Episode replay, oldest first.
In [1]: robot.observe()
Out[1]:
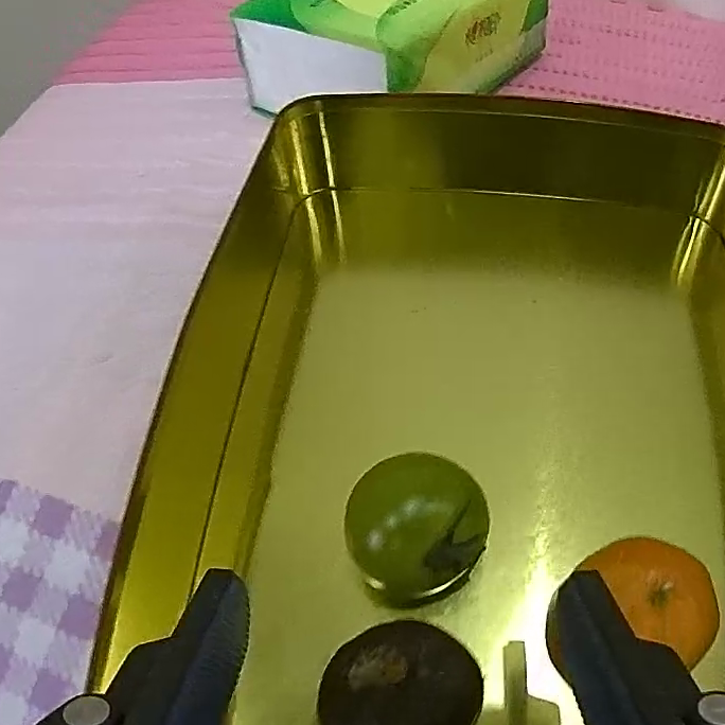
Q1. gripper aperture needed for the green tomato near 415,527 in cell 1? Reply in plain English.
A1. Approximately 3.7 centimeters.

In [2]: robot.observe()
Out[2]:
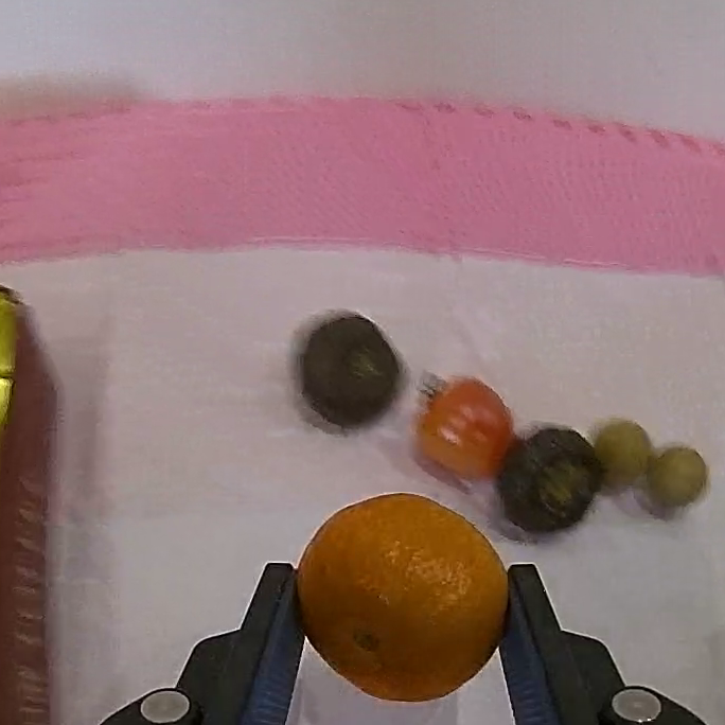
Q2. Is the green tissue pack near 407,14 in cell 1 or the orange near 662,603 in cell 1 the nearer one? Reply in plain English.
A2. The orange is closer.

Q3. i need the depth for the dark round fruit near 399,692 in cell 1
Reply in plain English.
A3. I'd say 13.9 centimeters.

